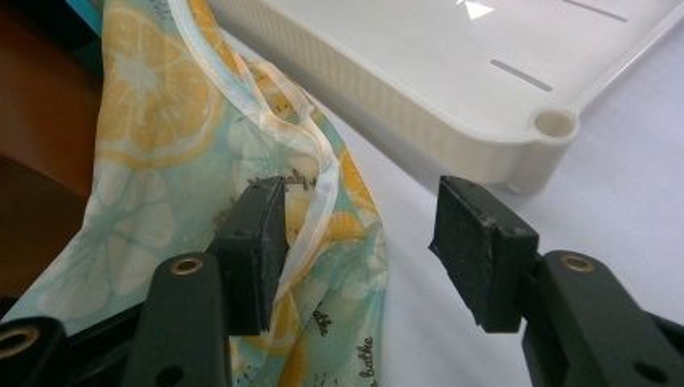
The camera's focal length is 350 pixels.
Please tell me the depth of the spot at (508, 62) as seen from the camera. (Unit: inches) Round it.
Approx. 7 in
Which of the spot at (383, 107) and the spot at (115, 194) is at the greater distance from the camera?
The spot at (383, 107)
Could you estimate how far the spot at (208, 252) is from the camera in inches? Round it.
Approx. 3 in
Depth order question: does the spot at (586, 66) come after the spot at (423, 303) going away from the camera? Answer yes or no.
Yes
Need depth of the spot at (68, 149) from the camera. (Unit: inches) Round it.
Approx. 3 in
